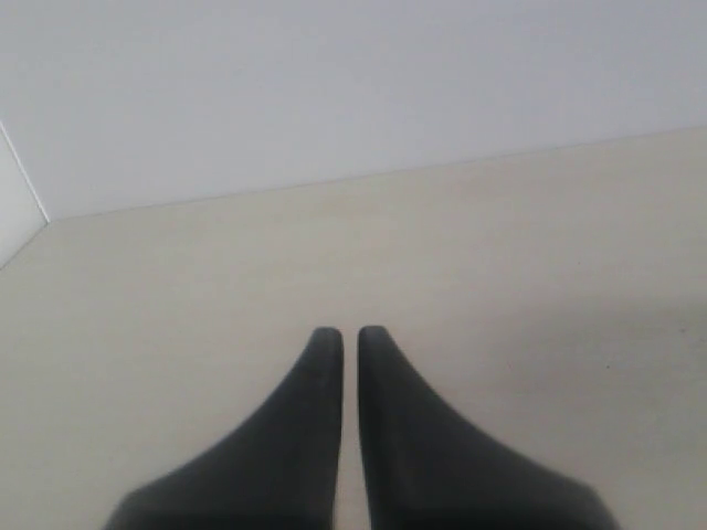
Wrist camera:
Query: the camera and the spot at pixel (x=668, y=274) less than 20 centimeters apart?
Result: Nope
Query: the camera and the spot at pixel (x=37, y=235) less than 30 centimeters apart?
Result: Nope
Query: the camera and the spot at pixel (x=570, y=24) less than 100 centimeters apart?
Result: Yep
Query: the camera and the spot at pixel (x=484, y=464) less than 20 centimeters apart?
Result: Yep
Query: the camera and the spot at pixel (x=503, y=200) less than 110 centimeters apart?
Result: Yep
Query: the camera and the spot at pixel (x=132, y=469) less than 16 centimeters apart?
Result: Nope
